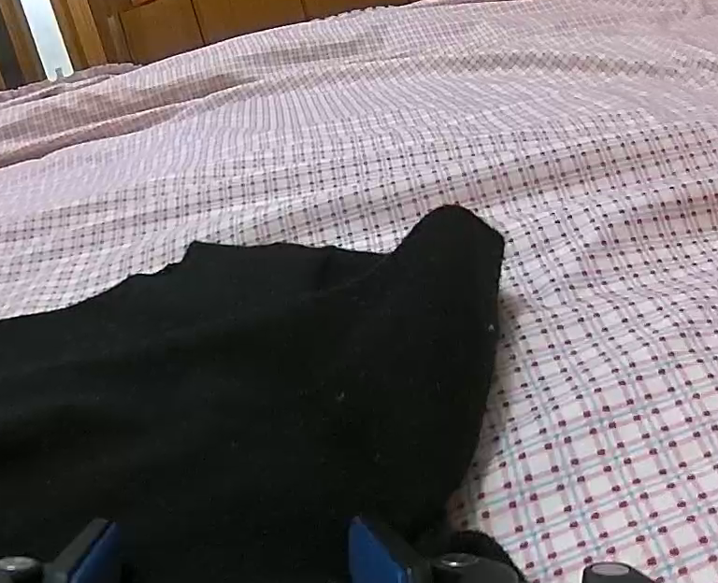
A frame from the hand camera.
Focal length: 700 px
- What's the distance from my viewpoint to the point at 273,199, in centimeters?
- 38.8 cm
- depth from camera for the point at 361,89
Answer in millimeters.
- 683 mm
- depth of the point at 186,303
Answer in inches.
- 11.3 in
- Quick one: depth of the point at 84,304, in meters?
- 0.318 m
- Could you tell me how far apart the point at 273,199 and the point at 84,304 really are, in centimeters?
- 12.3 cm
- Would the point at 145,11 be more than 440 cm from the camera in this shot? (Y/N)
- N
